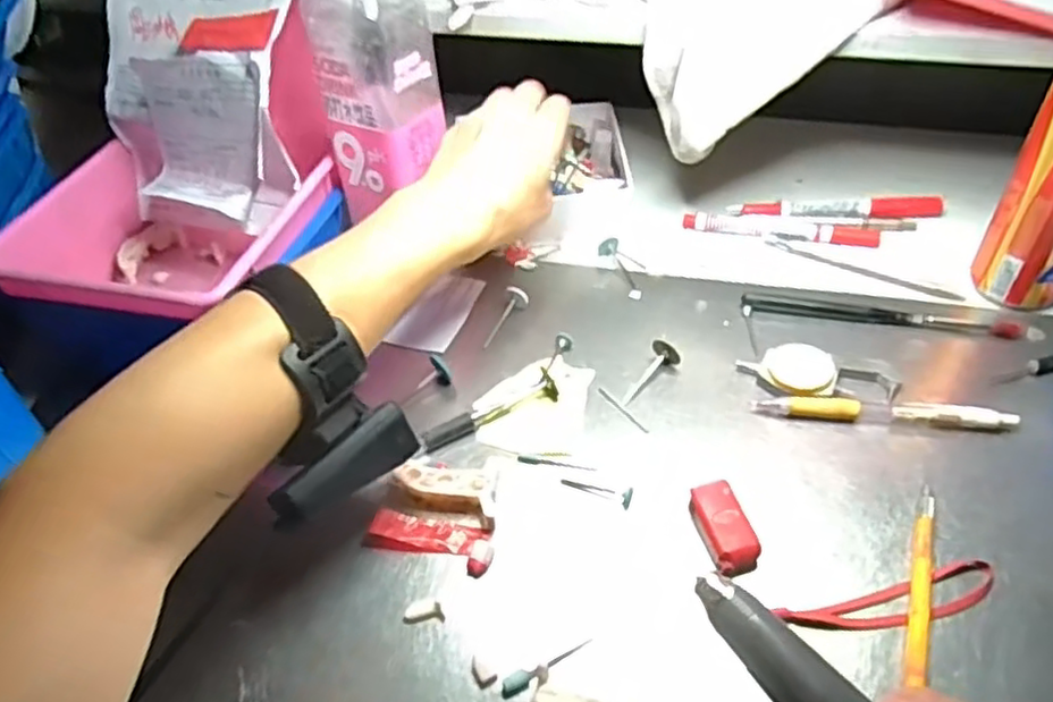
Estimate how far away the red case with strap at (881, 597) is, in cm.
36.2
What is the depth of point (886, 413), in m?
0.425
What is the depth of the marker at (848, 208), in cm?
55.6
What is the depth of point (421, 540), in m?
0.378
